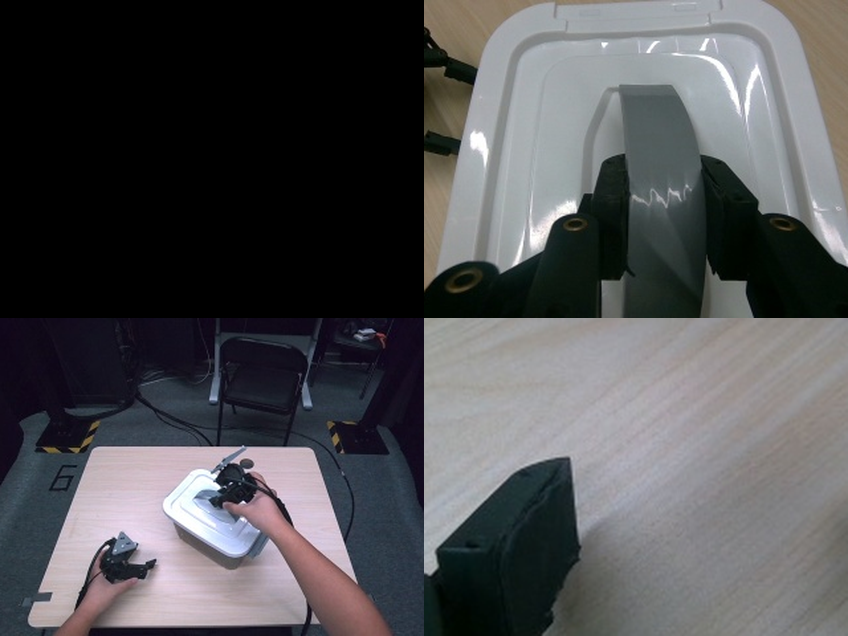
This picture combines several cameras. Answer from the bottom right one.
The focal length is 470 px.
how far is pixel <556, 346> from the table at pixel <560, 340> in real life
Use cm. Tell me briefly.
Measured point to point, the table at pixel <560, 340> and pixel <556, 346> are 0.3 centimetres apart.

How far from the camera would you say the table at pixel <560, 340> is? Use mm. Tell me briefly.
The range from the camera to the table at pixel <560, 340> is 141 millimetres.

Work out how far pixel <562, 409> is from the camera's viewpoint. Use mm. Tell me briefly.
Measured from the camera, pixel <562, 409> is 129 millimetres away.

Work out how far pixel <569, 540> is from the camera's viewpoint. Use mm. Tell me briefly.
The depth of pixel <569, 540> is 90 millimetres.

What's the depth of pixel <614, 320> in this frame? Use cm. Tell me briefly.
The distance between the lens and pixel <614, 320> is 14.2 centimetres.

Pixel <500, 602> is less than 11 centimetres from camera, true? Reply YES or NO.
YES

